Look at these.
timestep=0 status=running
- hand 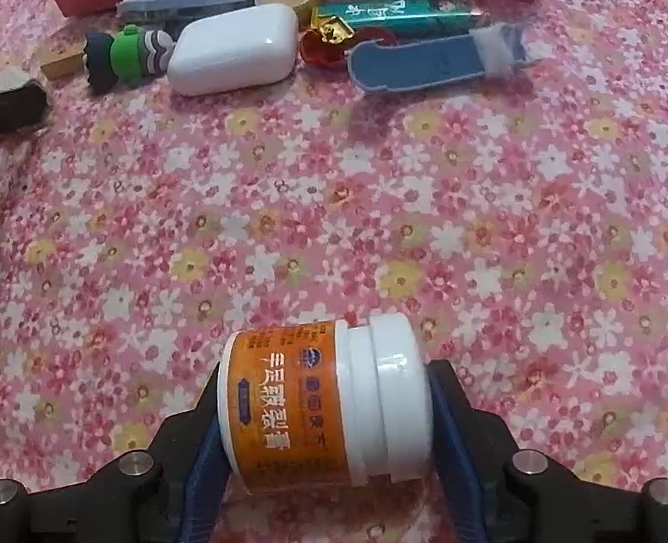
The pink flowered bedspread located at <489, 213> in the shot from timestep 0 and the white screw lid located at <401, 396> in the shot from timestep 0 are 8 cm apart.
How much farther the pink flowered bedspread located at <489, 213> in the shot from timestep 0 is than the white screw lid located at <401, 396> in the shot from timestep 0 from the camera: 5 cm.
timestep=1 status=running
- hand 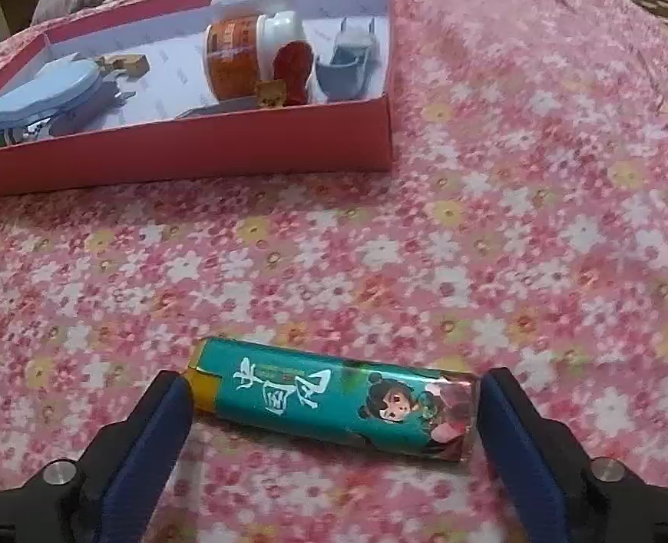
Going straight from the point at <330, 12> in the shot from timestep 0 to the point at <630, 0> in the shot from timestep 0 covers 15 cm.
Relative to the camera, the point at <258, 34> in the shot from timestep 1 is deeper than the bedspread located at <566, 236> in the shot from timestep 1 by 4 cm.
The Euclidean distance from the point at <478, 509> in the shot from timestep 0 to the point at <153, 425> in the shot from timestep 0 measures 10 cm.
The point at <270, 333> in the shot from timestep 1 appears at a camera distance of 14 cm.
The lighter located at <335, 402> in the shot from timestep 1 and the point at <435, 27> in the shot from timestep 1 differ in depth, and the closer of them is the lighter located at <335, 402> in the shot from timestep 1.
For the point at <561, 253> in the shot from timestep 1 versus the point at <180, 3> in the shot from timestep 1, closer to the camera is the point at <561, 253> in the shot from timestep 1.
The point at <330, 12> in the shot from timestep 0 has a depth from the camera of 18 cm.
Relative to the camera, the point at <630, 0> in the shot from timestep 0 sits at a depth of 17 cm.
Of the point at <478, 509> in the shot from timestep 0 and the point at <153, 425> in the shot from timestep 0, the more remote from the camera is the point at <153, 425> in the shot from timestep 0.
